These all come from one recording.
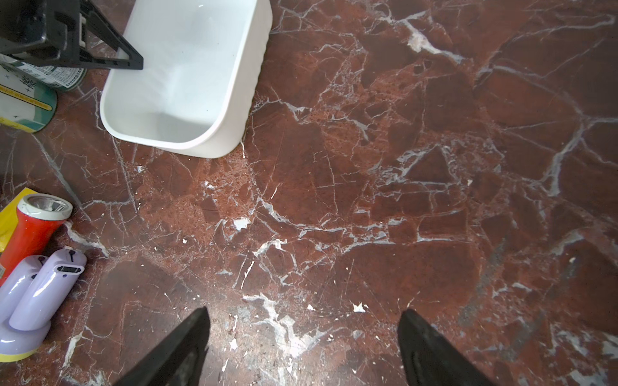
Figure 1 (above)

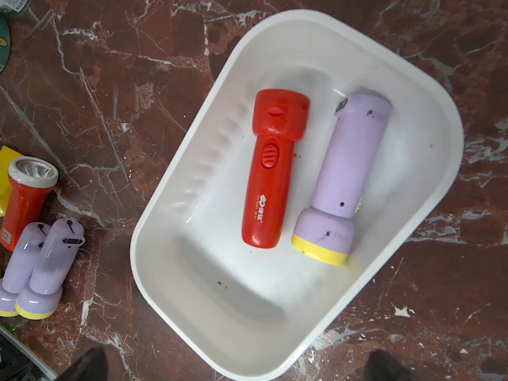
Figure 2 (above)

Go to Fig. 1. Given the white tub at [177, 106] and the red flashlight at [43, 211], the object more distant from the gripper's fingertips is the red flashlight.
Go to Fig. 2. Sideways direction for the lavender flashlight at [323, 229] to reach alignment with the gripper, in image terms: left.
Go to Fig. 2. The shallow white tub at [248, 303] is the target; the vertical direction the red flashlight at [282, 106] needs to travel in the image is down.
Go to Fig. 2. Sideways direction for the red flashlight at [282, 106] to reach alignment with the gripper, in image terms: left.
